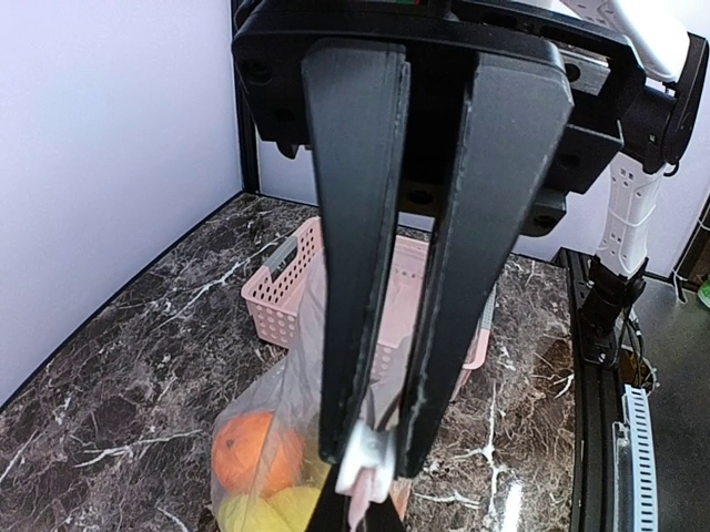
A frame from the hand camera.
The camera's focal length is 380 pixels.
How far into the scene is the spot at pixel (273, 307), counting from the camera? Approx. 43.5 centimetres.
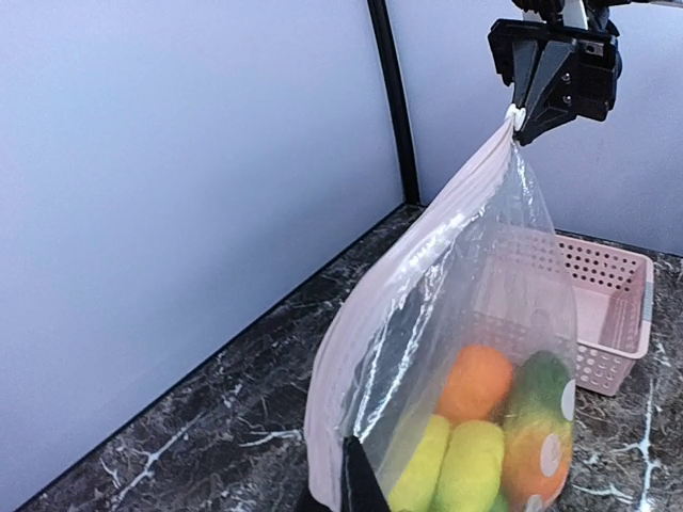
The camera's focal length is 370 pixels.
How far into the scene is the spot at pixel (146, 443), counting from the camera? Approx. 42.7 centimetres.
